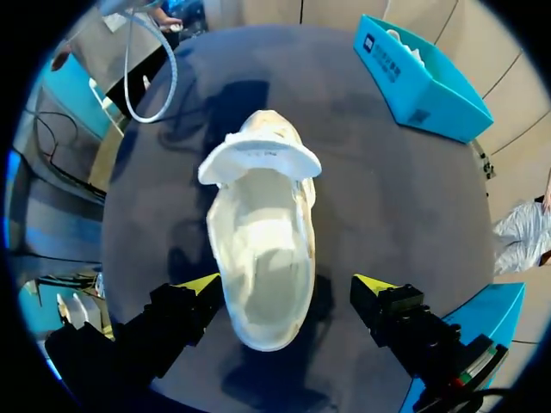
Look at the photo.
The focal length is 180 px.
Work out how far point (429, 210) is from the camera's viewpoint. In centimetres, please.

about 25.8 cm

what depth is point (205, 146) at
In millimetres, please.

about 274 mm

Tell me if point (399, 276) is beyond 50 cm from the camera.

no

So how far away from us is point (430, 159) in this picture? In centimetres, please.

about 28.3 cm

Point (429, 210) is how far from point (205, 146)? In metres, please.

about 0.414 m

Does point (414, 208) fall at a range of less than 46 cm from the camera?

yes

